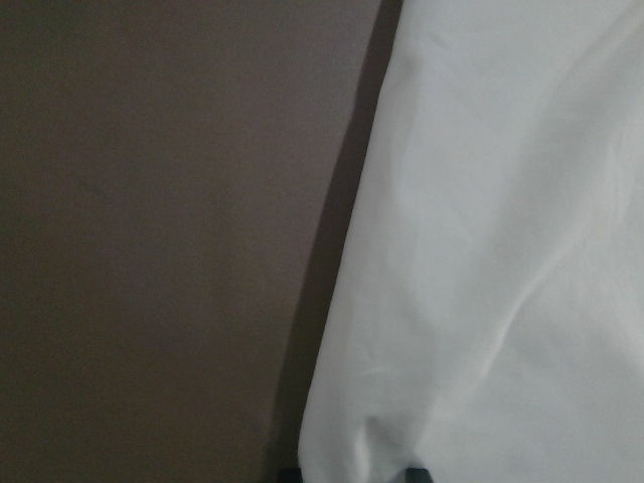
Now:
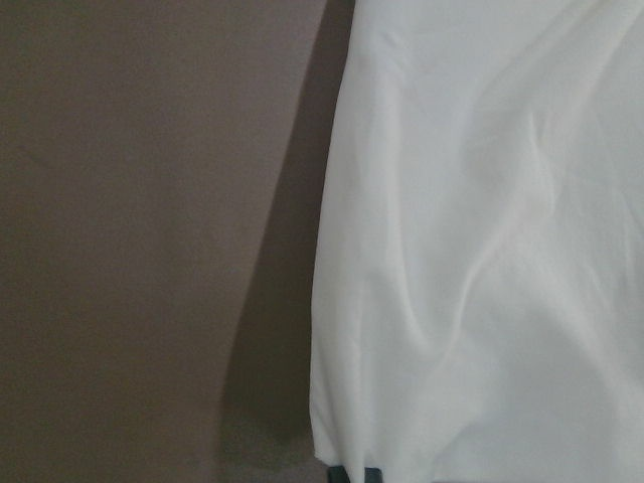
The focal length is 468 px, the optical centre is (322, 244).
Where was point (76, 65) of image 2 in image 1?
[130, 85]
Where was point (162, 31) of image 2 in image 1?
[214, 49]
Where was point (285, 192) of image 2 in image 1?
[335, 212]
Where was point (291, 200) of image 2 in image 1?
[341, 220]
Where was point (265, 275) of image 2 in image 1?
[315, 297]
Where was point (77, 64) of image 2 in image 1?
[131, 84]
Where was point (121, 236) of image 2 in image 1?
[173, 259]
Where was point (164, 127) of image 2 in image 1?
[216, 146]
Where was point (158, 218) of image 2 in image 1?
[209, 240]
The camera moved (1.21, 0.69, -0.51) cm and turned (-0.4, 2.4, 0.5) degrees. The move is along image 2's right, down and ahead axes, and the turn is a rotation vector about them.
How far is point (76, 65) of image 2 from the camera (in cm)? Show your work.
Match in image 1: (130, 85)
Lens distortion: small
With the camera's turn undone = (130, 85) rotated by (0.4, -2.4, -0.5) degrees = (105, 80)
Parallax in x = 105 - 76 = 29 px
Pixels from centre = 105 - 322 = -217 px
Depth = (focal length · move right - pixels from centre · move ahead) / parallax = (468 · 1.21 - (-217) · (-0.51)) / 29 = (566.28 - 110.67) / 29 = 455.61 / 29 = 15.7 cm
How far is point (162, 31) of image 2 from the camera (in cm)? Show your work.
Match in image 1: (214, 49)
Lens distortion: small
With the camera's turn undone = (214, 49) rotated by (0.4, -2.4, -0.5) degrees = (191, 44)
Parallax in x = 191 - 162 = 29 px
Pixels from centre = 191 - 322 = -131 px
Depth = (focal length · move right - pixels from centre · move ahead) / parallax = (468 · 1.21 - (-131) · (-0.51)) / 29 = (566.28 - 66.81) / 29 = 499.47 / 29 = 17.2 cm
